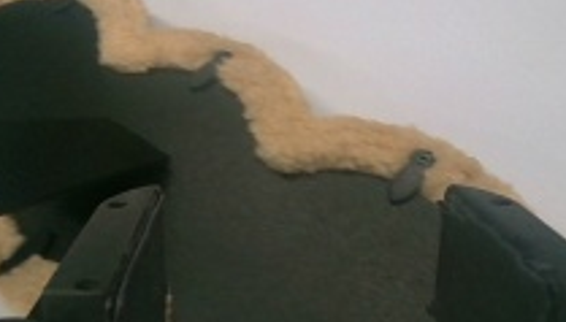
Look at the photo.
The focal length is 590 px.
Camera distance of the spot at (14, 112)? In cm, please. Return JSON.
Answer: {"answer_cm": 22.7}
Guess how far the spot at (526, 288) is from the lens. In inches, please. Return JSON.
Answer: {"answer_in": 3.0}
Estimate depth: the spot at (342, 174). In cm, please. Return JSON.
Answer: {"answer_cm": 19.2}
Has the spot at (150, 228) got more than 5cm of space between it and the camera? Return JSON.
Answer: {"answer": true}
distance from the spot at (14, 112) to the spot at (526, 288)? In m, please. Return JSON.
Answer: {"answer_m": 0.206}
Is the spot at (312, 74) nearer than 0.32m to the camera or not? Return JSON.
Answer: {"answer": true}
